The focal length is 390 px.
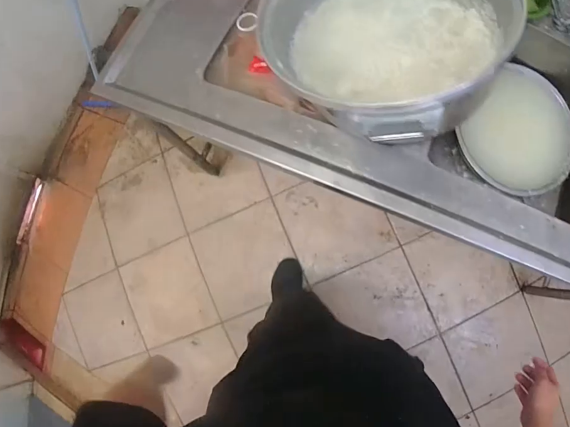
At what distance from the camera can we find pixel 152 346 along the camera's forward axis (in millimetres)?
1632

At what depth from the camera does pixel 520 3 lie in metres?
0.485

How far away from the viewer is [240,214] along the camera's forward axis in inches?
65.22

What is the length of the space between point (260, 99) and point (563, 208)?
85.3 centimetres

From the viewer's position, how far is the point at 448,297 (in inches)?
57.10

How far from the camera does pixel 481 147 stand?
0.851 metres

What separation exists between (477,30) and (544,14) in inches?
8.51

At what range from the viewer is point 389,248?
153.3 centimetres

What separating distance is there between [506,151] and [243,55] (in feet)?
2.218

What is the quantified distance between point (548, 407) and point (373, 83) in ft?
2.262

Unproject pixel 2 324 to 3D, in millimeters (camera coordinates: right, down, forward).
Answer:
(-1689, 650, 1747)

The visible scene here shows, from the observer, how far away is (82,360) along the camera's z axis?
5.498ft

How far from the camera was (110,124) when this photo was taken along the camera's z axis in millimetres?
1817

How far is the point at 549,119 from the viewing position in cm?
82.1

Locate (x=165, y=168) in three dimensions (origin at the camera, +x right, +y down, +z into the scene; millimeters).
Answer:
(-563, -206, 1745)

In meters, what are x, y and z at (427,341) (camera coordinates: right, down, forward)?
(0.569, 0.531, 1.439)

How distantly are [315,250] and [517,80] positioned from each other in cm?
100.4
